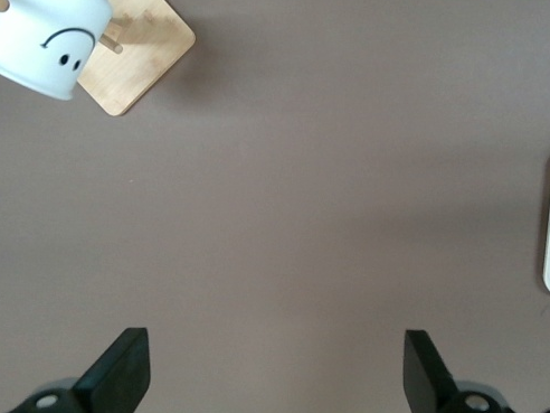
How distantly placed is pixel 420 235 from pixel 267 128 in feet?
0.864

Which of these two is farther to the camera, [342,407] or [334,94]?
[342,407]

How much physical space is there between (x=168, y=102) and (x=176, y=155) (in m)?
0.072

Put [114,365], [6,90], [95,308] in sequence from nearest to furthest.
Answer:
1. [114,365]
2. [6,90]
3. [95,308]

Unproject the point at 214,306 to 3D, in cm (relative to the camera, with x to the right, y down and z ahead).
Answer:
(-8.9, 14.6, 65.2)

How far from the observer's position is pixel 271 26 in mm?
566

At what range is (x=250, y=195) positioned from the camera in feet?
2.014

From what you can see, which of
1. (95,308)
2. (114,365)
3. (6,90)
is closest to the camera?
(114,365)

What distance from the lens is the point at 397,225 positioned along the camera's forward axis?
1.985 feet

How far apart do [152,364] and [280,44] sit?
0.506 metres

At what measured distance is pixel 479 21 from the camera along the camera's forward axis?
541 millimetres

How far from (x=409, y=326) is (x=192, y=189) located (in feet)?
1.224

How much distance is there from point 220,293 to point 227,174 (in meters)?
0.177

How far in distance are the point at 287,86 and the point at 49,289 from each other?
0.460 metres

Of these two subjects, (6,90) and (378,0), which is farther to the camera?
(6,90)

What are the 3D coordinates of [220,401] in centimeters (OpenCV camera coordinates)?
(-8.2, 29.9, 68.3)

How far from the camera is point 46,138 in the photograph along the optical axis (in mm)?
622

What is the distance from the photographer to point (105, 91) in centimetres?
59.1

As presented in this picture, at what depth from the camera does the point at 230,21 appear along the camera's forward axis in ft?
1.866

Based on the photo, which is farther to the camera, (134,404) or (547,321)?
(547,321)

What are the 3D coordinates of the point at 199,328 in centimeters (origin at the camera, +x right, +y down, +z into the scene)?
(-11.1, 18.1, 66.2)

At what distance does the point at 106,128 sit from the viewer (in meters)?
0.612

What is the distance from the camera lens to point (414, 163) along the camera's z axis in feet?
1.922
